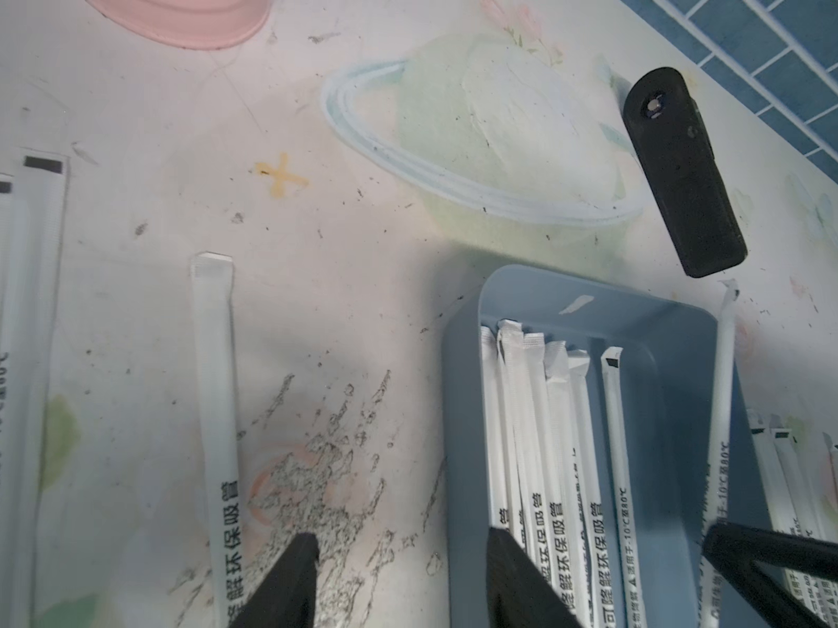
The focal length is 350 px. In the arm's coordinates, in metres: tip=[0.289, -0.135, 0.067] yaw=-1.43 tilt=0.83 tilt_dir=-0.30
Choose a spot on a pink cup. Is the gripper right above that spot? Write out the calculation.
Pink cup: at (204, 24)
Going straight down, the gripper lands at: (341, 502)
Error right in the image: about -0.073 m
Error up in the image: about 0.191 m
Image right, in the arm's axes = (cos(yaw), sin(yaw)) = (cos(-1.43), sin(-1.43)) = (0.140, -0.990)
Image up, in the arm's axes = (-sin(yaw), cos(yaw)) = (0.990, 0.140)
Move = error right * image right + error up * image up = -0.073 * (0.140, -0.990) + 0.191 * (0.990, 0.140) = (0.179, 0.099) m
Target = tip + move = (0.289, -0.135) + (0.179, 0.099) = (0.468, -0.036) m
Distance to move = sqrt(0.179^2 + 0.099^2) = 0.205 m
Lined up (within 0.02 m)? 0.205 >= 0.02, so no
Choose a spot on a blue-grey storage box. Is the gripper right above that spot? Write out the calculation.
Blue-grey storage box: at (665, 332)
Going straight down, the gripper lands at: (341, 502)
Error right in the image: about 0.205 m
Error up in the image: about 0.085 m
Image right, in the arm's axes = (cos(yaw), sin(yaw)) = (cos(-1.43), sin(-1.43)) = (0.140, -0.990)
Image up, in the arm's axes = (-sin(yaw), cos(yaw)) = (0.990, 0.140)
Move = error right * image right + error up * image up = 0.205 * (0.140, -0.990) + 0.085 * (0.990, 0.140) = (0.113, -0.191) m
Target = tip + move = (0.289, -0.135) + (0.113, -0.191) = (0.402, -0.326) m
Distance to move = sqrt(0.113^2 + (-0.191)^2) = 0.222 m
Lined up (within 0.02 m)? 0.222 >= 0.02, so no
